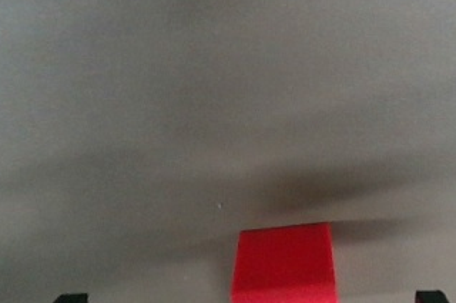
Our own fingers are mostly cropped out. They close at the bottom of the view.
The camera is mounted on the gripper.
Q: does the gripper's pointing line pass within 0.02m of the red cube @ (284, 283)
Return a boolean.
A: true
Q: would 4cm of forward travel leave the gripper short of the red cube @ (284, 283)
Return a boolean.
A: false
